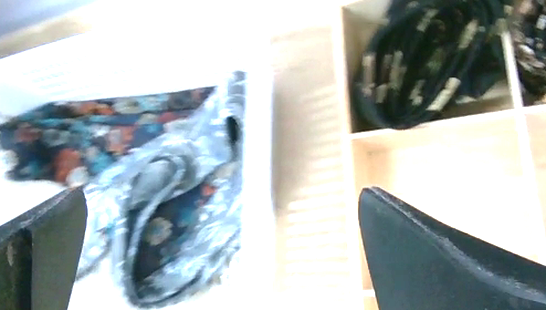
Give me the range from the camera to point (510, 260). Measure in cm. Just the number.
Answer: 9.3
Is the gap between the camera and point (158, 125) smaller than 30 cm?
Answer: Nope
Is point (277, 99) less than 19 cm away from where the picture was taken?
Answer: Nope
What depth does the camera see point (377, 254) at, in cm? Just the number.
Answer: 13.6
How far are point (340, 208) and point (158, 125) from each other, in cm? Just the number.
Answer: 20.3
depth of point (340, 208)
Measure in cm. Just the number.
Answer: 40.1
